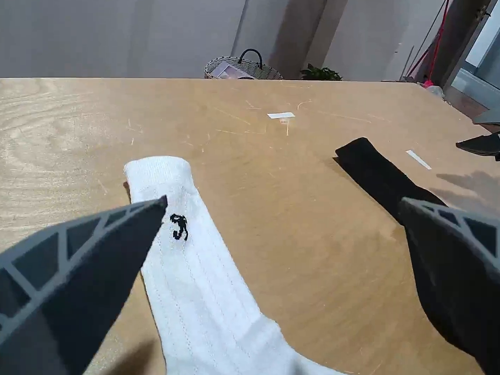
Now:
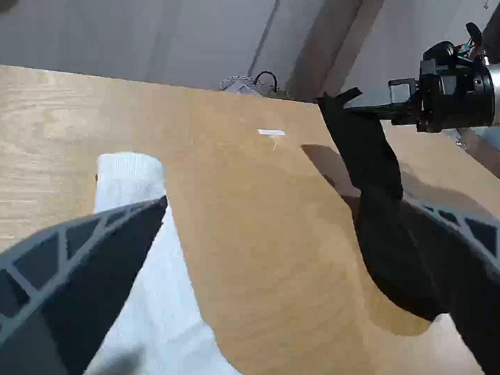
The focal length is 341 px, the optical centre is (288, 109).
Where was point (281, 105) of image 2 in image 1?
[282, 86]
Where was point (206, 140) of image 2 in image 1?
[221, 131]
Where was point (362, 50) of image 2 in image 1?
[342, 19]
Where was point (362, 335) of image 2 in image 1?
[406, 305]
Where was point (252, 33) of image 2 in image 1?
[231, 12]
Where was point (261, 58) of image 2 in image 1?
[242, 36]
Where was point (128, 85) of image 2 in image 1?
[131, 84]
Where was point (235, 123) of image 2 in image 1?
[244, 110]
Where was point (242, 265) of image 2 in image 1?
[285, 253]
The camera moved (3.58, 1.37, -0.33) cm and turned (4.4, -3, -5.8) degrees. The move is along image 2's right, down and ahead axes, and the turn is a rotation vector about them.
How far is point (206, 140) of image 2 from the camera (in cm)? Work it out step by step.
Match in image 1: (221, 131)
Lens distortion: small
Corrected for the turn = (221, 131) rotated by (-4.4, 3, 5.8) degrees = (236, 151)
Disparity in x = 236 − 206 = 30 px
Pixels from centre = 236 − 288 = -52 px
Depth = (focal length × move right − pixels from centre × move ahead) / disparity = (341 × 3.58 − (-52) × (-0.33)) / 30 = (1220.78 − 17.16) / 30 = 1203.62 / 30 = 40.1 cm
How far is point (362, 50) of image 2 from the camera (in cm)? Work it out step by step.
Match in image 1: (342, 19)
Lens distortion: small
Corrected for the turn = (342, 19) rotated by (-4.4, 3, 5.8) degrees = (367, 52)
Disparity in x = 367 − 362 = 5 px, too small to triangulate
Depth ≈ 238.4 cm
